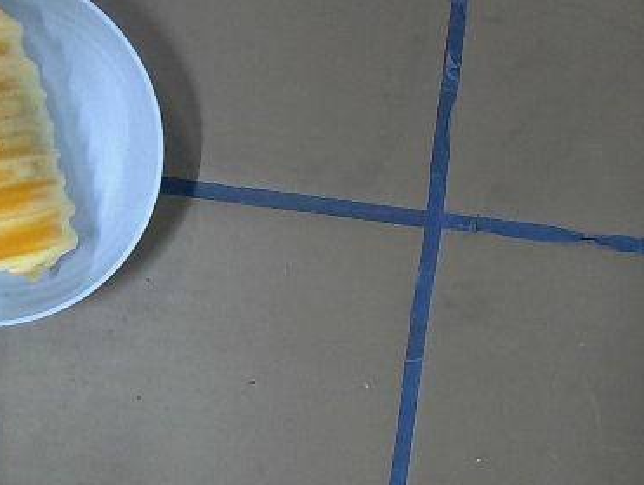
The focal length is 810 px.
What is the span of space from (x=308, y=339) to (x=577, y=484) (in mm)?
185

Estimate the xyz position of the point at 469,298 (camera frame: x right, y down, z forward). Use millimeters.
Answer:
(87, 33, 474)

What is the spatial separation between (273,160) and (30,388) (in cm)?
19.8

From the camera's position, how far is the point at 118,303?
0.493m

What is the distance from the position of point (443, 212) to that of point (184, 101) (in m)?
0.164

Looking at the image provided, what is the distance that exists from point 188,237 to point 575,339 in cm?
23.8

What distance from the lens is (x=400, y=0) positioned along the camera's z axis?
0.467m

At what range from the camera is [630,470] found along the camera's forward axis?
0.471 m

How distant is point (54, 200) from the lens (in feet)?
1.505

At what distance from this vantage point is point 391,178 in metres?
0.474

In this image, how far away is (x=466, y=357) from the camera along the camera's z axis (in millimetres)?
476

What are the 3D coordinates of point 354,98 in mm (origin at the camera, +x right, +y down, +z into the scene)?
(19, -84, 473)

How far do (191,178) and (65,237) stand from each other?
0.077m

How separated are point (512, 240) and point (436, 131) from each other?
0.079 metres

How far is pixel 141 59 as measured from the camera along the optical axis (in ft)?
1.586

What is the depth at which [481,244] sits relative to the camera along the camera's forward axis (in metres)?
0.471

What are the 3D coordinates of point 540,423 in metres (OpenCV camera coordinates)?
(0.131, 0.109, 0.474)

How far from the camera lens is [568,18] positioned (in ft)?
1.506
